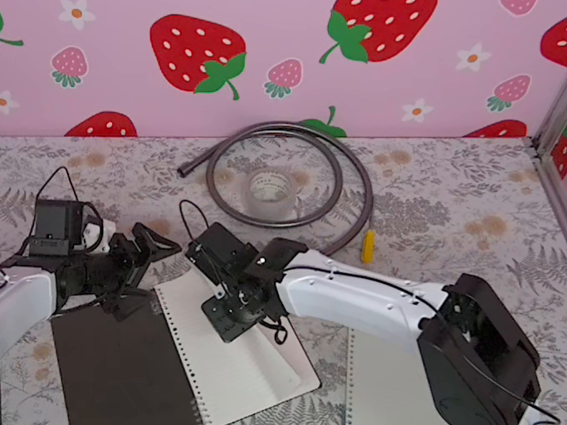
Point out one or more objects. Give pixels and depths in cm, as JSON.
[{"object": "clear tape roll", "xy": [269, 191], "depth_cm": 115.7}]
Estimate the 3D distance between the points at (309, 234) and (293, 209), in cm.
6.4
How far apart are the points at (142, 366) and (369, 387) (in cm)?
34.3
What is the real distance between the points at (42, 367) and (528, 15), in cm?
100.9
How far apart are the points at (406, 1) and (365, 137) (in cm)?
29.8
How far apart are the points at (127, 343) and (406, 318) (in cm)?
52.9
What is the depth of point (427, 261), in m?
1.062
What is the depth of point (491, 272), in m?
1.044
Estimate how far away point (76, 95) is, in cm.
118.5
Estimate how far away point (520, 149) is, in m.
1.237
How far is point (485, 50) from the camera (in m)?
1.116
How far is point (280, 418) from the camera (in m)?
0.884
